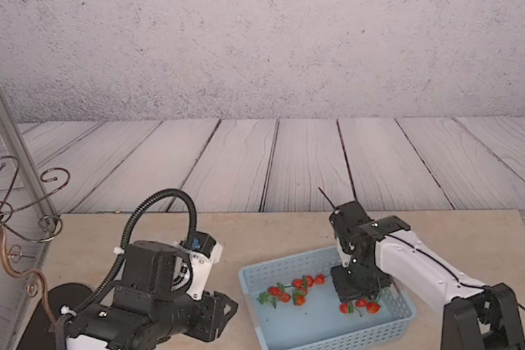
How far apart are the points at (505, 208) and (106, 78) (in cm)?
94.8
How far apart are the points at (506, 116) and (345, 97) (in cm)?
34.2
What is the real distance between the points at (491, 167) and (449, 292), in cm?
62.9
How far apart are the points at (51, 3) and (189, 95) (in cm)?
28.3
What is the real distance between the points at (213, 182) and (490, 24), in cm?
63.6
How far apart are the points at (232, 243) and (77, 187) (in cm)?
38.5
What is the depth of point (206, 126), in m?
1.100
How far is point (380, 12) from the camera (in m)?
0.917
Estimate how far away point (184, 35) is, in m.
0.949
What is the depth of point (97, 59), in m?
0.977
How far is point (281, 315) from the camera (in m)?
1.057
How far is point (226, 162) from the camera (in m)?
1.159
